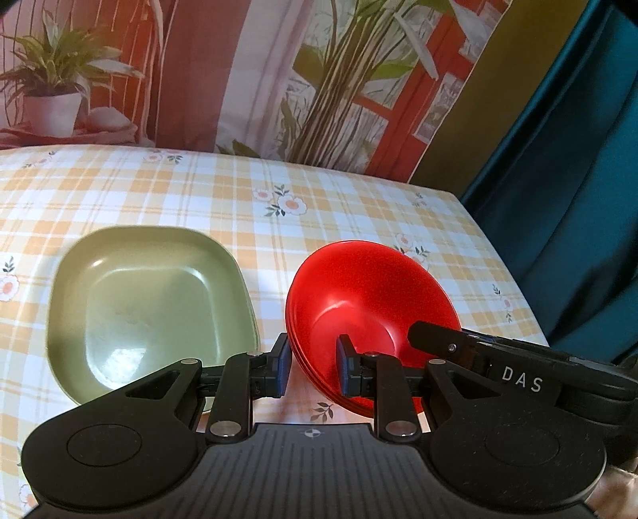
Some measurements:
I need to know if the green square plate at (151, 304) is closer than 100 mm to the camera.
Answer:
no
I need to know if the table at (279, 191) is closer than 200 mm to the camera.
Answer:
no
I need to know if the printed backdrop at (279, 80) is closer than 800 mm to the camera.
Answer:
yes
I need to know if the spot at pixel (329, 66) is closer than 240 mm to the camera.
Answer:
no
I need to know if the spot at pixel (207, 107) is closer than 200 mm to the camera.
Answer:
no
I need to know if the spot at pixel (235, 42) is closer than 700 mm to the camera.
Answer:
yes
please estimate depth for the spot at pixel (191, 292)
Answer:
230 mm
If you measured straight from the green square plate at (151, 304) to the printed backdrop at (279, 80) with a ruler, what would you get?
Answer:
393 mm
